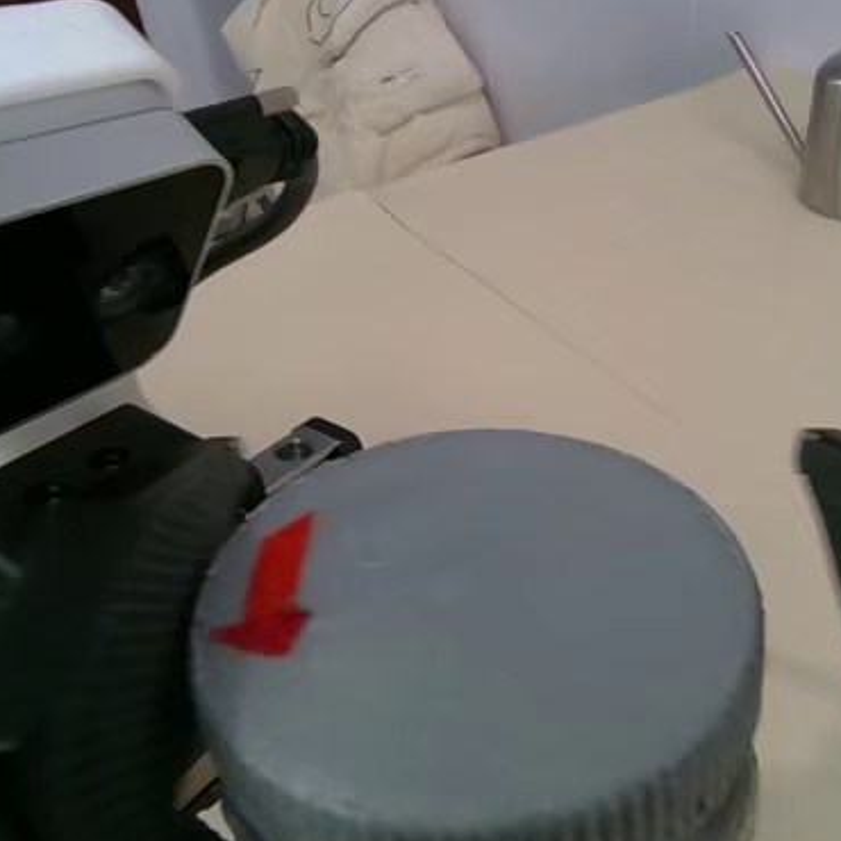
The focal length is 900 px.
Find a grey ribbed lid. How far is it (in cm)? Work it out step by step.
Position in the image: (487, 648)
Edge pixels: (194, 685), (760, 685)
Apparent span = 760 − 194 = 566 px
Physical span ≈ 4.4 cm
Depth = focal length × physical span ÷ apparent span = 900 × 4.4 ÷ 566 = 7.0 cm
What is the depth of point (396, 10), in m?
1.113
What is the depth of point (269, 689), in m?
0.069
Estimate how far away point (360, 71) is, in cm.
107.5
